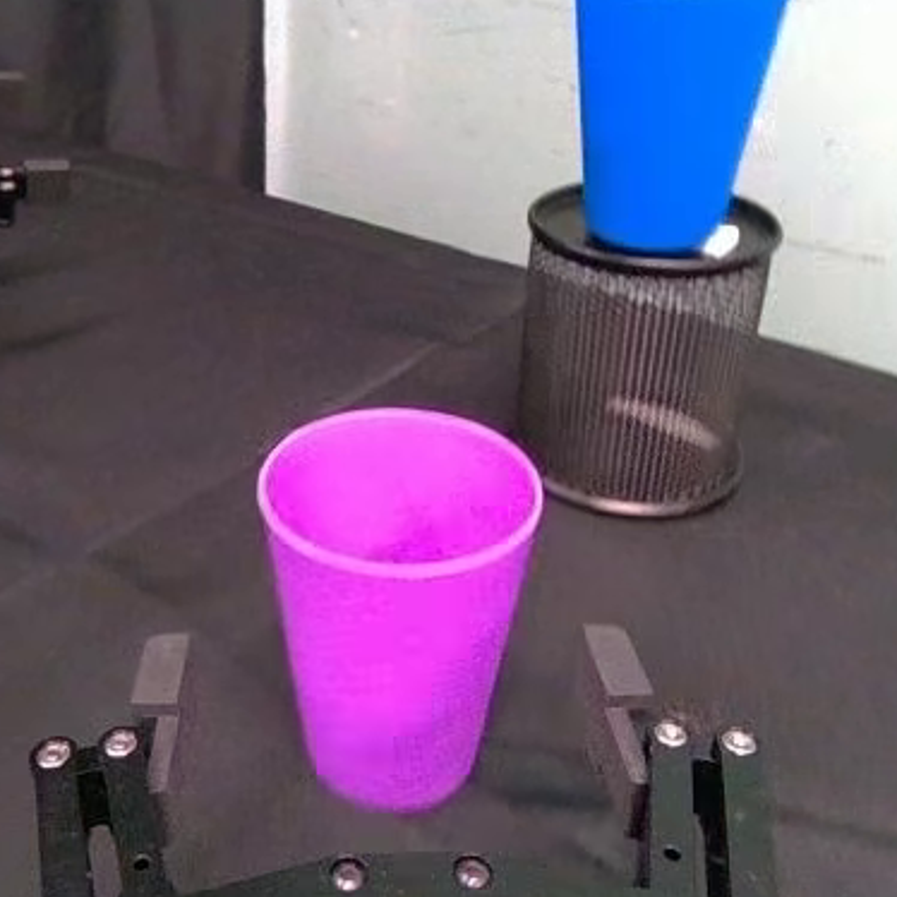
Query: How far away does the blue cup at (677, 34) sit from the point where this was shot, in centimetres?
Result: 26.1 centimetres
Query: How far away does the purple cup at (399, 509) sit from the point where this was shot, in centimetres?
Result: 24.3 centimetres
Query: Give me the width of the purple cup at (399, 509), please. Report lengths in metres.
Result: 0.052 metres
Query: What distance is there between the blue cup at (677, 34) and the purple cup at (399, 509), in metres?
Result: 0.152 metres
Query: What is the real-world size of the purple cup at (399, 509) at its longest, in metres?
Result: 0.094 metres
